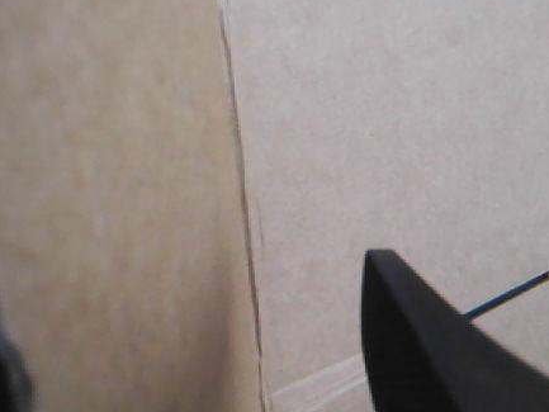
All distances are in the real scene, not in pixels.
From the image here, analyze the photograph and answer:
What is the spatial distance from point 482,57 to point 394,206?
2.06 inches

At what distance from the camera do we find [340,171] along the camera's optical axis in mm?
173

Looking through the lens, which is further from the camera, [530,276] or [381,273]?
[530,276]

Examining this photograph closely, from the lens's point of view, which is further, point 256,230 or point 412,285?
point 256,230

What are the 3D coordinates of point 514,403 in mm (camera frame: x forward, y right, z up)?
(72, 26, -21)

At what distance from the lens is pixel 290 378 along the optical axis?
186 millimetres

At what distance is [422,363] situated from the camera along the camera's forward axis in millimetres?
85

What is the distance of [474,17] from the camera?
7.16 inches

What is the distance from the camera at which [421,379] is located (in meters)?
0.086

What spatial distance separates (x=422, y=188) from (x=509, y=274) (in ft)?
0.187

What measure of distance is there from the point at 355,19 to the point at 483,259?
9.8 cm

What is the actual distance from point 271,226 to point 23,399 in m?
0.097

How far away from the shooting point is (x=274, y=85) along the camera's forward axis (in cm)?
15.4

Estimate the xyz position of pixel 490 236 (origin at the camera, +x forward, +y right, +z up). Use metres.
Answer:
(0.214, 0.071, -0.010)

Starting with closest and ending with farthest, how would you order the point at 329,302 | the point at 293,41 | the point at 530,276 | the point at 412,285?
the point at 412,285, the point at 293,41, the point at 329,302, the point at 530,276

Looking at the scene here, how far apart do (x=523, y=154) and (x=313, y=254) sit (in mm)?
84

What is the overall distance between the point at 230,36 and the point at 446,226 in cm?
9.8

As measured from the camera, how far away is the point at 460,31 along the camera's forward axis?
0.181 metres

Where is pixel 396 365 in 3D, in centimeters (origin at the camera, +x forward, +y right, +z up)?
(9.9, 1.8, -2.4)

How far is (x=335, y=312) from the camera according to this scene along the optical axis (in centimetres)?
18.8

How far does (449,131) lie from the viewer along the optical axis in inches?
7.49

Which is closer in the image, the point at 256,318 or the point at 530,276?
the point at 256,318

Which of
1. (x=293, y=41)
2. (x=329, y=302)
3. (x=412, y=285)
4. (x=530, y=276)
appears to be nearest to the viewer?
(x=412, y=285)
